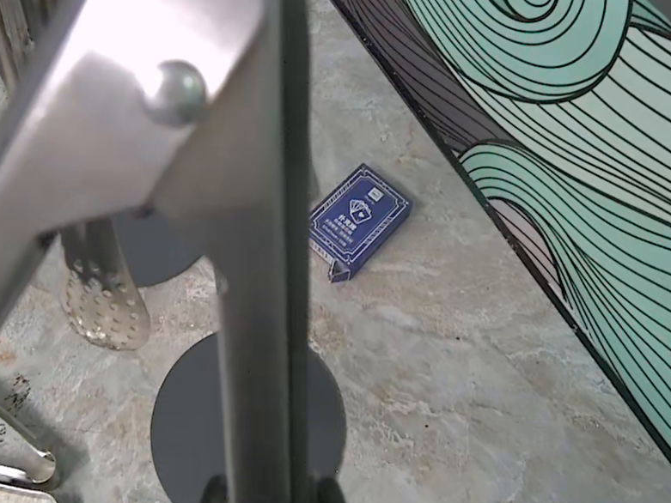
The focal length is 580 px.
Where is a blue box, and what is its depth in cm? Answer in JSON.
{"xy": [362, 212], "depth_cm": 52.8}
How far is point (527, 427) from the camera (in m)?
0.447
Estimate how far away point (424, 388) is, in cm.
45.9
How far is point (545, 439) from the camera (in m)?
0.442
